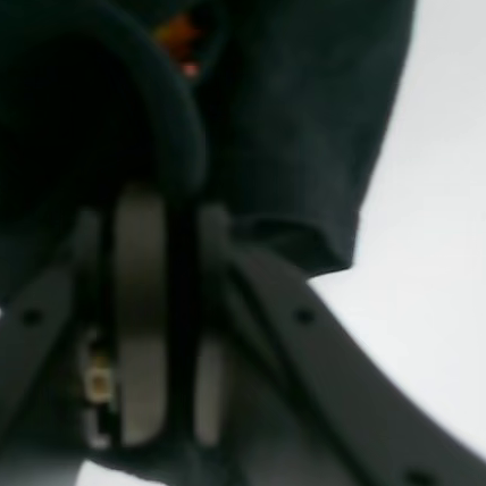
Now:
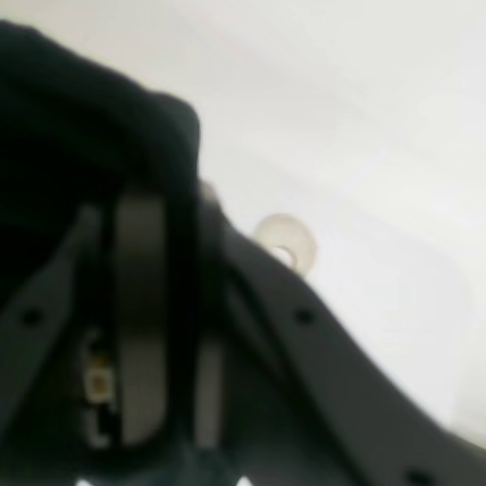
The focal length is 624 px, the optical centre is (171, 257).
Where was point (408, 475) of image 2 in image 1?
on the gripper
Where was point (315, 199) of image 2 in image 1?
out of view
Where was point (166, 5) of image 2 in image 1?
out of view
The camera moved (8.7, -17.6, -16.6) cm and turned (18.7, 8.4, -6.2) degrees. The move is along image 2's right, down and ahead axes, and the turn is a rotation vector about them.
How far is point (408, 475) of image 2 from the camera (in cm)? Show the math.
In image 1: it moves with the camera, so can't triangulate
Estimated depth: about 5.9 cm
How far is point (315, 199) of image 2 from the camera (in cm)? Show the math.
In image 1: out of view, so can't triangulate
Estimated depth: about 62.6 cm
